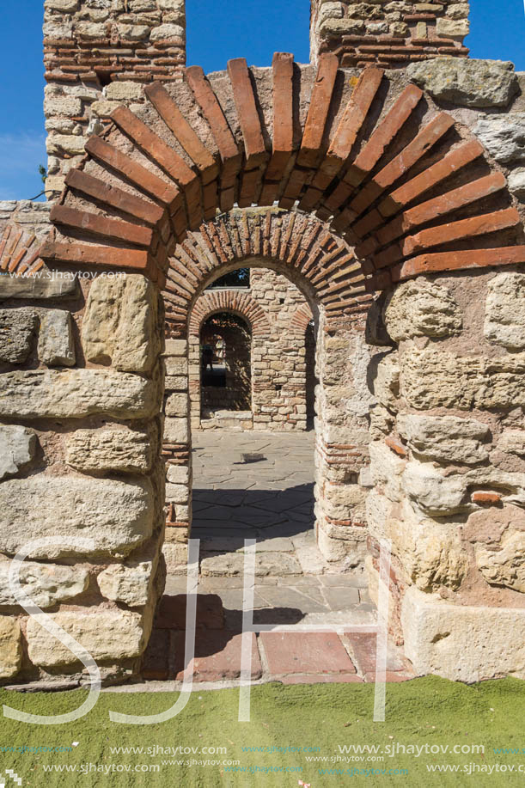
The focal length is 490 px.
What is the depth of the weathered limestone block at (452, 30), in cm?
360.4
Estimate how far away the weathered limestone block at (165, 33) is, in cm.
407.8
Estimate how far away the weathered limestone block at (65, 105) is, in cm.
419.1
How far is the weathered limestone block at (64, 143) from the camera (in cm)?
425.8
